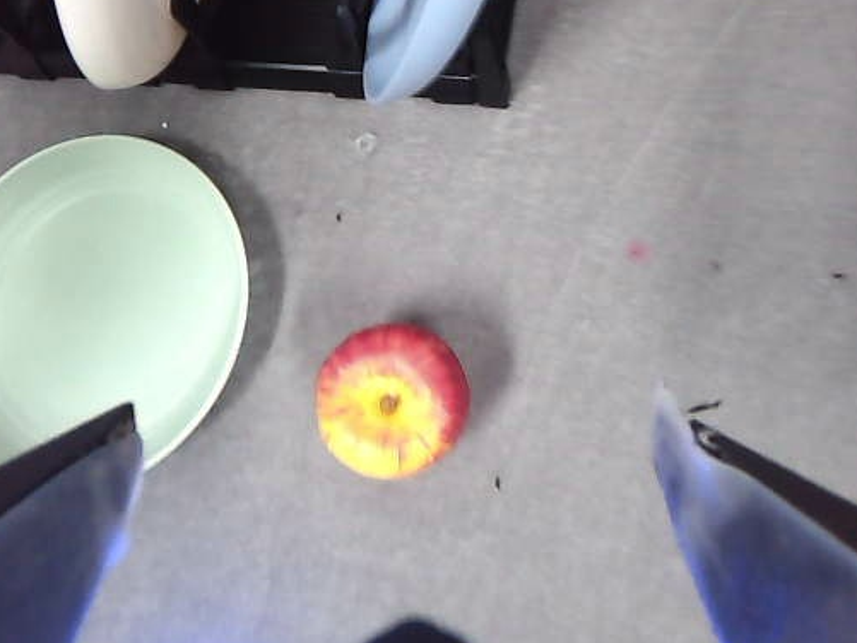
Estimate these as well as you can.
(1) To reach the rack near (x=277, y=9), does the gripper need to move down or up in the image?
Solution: up
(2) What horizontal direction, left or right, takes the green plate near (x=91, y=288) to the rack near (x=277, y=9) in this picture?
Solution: right
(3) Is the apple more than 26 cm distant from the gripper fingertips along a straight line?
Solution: nope
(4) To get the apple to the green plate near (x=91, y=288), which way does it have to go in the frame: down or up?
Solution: up
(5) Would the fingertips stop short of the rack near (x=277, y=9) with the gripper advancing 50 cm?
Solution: nope
